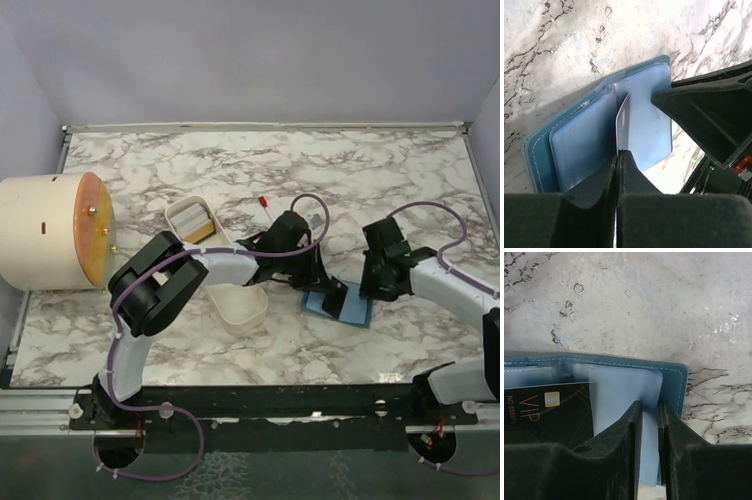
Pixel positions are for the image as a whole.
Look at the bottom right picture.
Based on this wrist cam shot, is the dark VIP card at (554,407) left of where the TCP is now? yep
